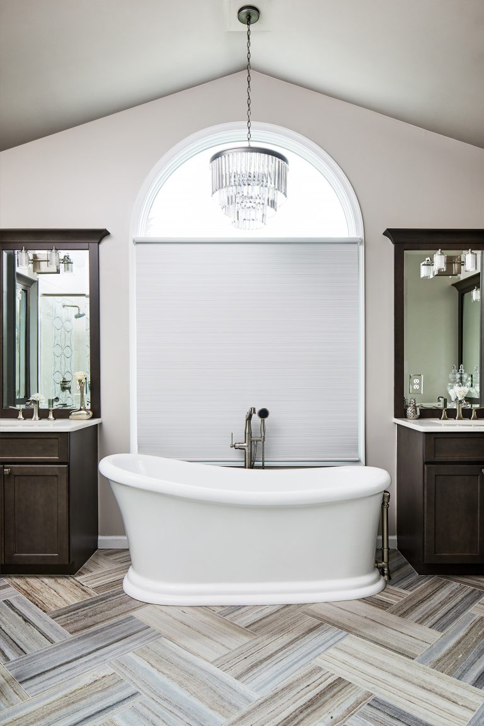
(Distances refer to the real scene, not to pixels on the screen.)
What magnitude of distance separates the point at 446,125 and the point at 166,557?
10.2 ft

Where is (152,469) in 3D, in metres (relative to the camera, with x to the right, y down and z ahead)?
(-0.54, 0.65, 3.11)

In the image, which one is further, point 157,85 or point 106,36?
point 157,85

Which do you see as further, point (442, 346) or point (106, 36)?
point (442, 346)

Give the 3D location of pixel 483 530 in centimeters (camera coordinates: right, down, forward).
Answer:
(139, 96, 294)

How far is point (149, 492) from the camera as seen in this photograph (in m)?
2.57

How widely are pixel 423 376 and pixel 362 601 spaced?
154 cm

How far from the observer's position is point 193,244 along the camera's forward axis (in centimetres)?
341

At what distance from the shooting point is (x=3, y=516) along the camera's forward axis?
2949 millimetres

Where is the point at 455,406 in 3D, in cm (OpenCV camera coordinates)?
(145, 29, 346)

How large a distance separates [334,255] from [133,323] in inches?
56.3

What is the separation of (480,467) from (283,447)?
1200 millimetres

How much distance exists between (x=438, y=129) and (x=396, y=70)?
69 cm

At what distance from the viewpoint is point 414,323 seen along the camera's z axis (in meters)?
3.46

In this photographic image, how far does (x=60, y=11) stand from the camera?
234cm

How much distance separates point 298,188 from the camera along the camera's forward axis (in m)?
3.54

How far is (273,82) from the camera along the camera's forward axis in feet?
11.3

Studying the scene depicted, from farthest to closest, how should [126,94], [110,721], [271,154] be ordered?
1. [126,94]
2. [271,154]
3. [110,721]

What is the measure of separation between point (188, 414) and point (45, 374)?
3.29 feet

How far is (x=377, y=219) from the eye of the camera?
345 centimetres

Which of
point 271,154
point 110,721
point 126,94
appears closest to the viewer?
point 110,721

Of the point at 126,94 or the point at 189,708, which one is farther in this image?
the point at 126,94

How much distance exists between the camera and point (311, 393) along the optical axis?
11.2 feet
